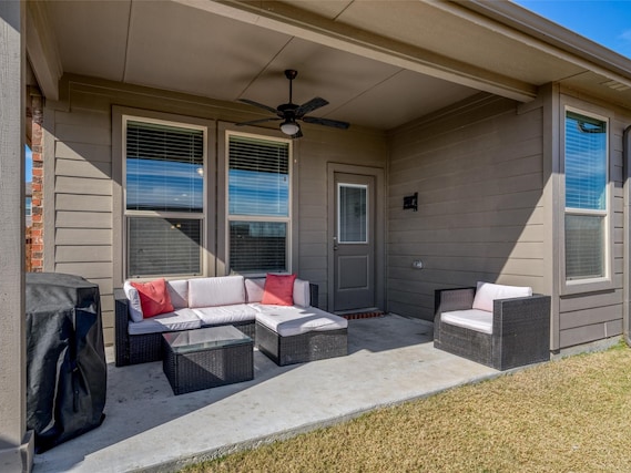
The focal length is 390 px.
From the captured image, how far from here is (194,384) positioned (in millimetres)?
3086

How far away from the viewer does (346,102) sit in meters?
5.06

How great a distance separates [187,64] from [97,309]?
2.65 meters

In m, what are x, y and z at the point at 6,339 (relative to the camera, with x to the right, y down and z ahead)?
(-1.60, 0.53, 2.03)

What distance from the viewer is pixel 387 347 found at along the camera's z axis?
433 centimetres

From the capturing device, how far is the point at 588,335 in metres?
4.28

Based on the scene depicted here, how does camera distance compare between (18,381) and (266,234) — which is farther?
(266,234)

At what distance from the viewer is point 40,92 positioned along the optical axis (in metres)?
4.09

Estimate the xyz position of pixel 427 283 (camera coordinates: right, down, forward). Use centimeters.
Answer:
(160, 67, 551)

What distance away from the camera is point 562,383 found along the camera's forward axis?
3.40 m

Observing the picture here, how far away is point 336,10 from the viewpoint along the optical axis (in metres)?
2.84

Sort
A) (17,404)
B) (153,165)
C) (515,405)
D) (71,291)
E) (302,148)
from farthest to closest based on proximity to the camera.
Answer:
(302,148), (153,165), (515,405), (71,291), (17,404)

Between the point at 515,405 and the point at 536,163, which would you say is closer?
the point at 515,405

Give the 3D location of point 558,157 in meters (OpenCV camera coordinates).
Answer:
(2.52, -0.82, 3.98)

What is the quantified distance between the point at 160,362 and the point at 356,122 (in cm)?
421

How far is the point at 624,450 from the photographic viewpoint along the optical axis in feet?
7.88

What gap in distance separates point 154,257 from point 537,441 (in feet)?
13.6

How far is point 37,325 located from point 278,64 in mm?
3090

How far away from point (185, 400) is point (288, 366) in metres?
1.04

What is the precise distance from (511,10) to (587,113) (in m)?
2.17

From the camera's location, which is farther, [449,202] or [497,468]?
[449,202]

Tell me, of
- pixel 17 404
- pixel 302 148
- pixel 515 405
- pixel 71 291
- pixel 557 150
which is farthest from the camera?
pixel 302 148

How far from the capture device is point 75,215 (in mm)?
4241
